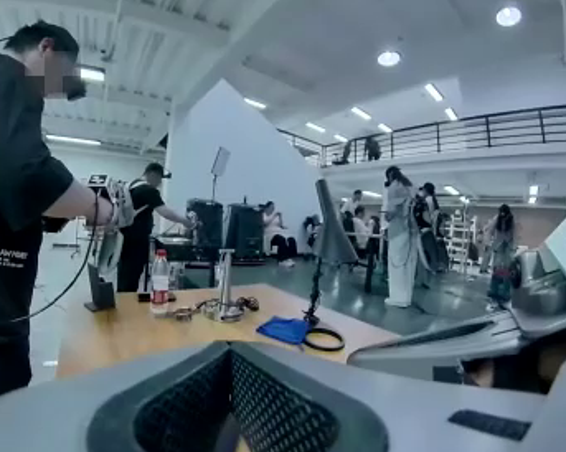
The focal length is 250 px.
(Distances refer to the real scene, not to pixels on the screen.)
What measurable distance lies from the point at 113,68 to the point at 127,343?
11.099ft

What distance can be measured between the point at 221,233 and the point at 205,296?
2914 millimetres

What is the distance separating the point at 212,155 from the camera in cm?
387.5

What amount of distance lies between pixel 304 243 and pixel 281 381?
541.1 centimetres

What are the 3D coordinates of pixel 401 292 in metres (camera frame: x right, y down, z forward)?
(1.372, 0.753, 2.789)

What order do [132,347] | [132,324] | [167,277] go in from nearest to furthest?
[132,347] → [132,324] → [167,277]

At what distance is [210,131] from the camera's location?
3.832m

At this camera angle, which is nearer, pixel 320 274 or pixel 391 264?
pixel 320 274

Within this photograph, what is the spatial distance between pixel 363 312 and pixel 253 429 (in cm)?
278.4

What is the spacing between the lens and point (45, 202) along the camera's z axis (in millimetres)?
353

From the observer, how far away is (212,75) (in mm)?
2497

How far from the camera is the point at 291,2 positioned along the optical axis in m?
1.518

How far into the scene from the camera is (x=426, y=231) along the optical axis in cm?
267.6

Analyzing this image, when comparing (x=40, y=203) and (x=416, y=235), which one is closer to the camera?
(x=40, y=203)

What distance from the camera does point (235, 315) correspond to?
33.61 inches

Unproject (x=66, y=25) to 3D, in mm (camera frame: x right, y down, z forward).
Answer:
(-1960, -1990, 1413)

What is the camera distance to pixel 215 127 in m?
3.905

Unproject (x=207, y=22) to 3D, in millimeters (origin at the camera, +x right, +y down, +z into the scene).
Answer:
(-625, -1944, 1883)

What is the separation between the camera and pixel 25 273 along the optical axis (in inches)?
15.94

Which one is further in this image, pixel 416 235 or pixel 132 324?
pixel 416 235

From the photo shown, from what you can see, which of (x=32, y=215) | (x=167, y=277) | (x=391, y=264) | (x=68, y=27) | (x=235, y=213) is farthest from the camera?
(x=235, y=213)

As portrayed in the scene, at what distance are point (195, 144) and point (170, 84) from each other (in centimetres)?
97.1

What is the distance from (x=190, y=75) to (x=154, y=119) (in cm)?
194.8
